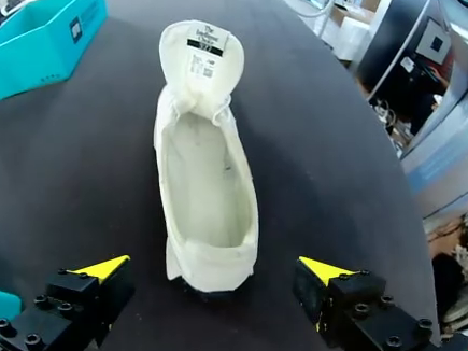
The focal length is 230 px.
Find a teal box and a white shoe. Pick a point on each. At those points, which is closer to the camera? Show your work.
Teal box: at (48, 55), depth: about 30.6 cm
White shoe: at (207, 184), depth: about 26.2 cm
Compare the depths: 26.2 < 30.6
Closer: white shoe
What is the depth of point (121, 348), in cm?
18.0
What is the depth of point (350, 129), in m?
0.359
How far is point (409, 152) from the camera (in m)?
0.596
